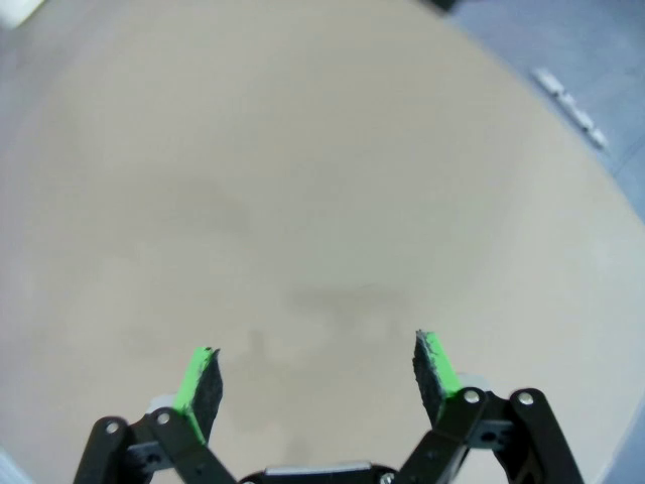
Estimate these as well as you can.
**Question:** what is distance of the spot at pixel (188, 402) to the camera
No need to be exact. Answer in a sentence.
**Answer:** The range from the camera to the spot at pixel (188, 402) is 10 centimeters.

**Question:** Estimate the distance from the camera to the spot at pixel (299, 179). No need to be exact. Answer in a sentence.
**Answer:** The depth of the spot at pixel (299, 179) is 28 centimeters.

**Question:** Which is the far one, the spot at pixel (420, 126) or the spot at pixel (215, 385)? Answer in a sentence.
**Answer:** Checking the spot at pixel (420, 126) against the spot at pixel (215, 385), the farther from the camera turns out to be the spot at pixel (420, 126).

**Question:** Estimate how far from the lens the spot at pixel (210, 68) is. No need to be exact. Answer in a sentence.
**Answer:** Measured from the camera, the spot at pixel (210, 68) is 29 centimeters away.

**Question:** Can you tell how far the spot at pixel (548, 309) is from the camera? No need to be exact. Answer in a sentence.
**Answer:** Judging by eye, the spot at pixel (548, 309) is 23 centimeters from the camera.

